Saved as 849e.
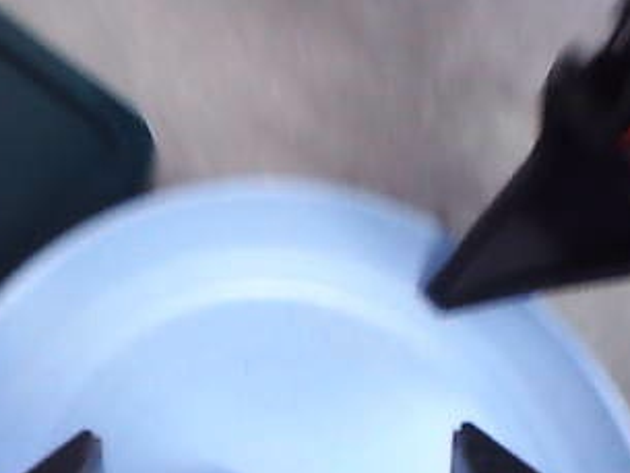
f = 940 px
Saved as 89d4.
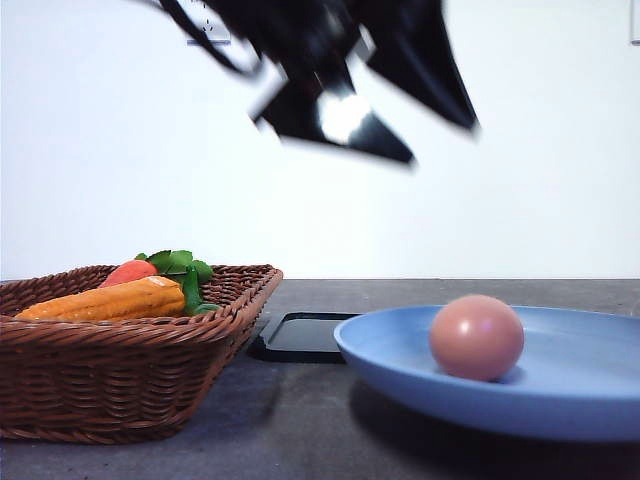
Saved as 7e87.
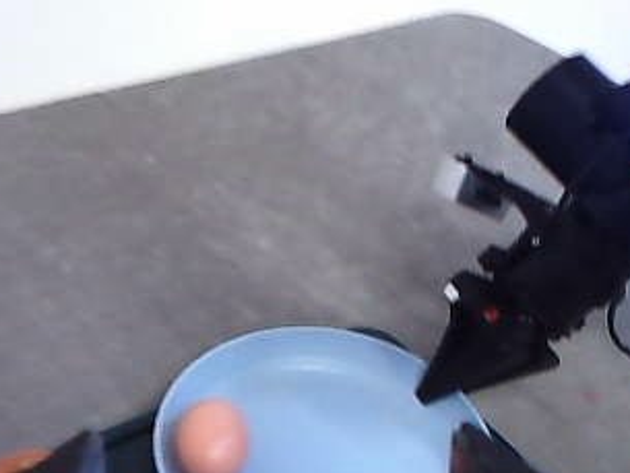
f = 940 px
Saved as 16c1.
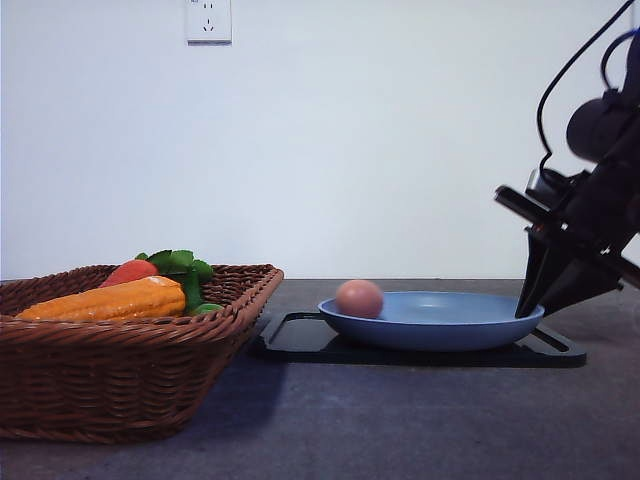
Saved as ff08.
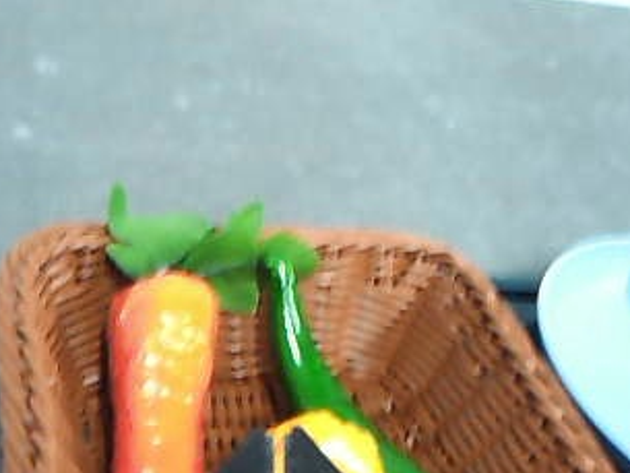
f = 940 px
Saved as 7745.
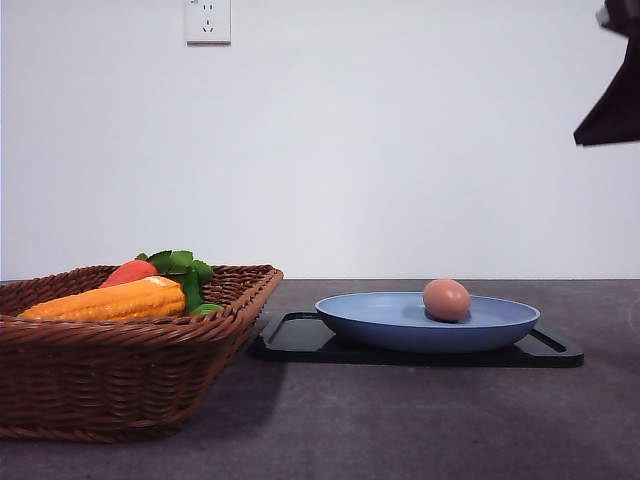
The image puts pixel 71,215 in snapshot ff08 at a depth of 45cm.
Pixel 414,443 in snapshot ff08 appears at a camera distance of 38cm.
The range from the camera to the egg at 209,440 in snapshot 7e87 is 53cm.
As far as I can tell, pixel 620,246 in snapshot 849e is 25cm from the camera.
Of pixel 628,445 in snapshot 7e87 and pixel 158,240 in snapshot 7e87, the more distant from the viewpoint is pixel 158,240 in snapshot 7e87.
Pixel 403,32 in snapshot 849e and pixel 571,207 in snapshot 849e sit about 18cm from each other.
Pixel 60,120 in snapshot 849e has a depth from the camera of 33cm.
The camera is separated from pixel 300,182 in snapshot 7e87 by 84cm.
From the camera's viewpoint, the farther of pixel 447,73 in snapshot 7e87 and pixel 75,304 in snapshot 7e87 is pixel 447,73 in snapshot 7e87.
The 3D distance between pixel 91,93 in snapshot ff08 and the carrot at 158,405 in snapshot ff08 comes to 29cm.
